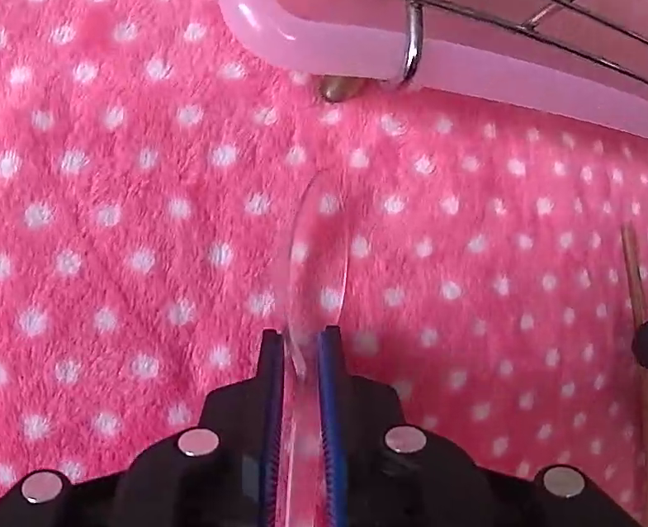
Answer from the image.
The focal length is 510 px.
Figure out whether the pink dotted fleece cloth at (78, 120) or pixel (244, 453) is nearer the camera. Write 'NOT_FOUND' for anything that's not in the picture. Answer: pixel (244, 453)
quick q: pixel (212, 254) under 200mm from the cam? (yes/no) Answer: yes
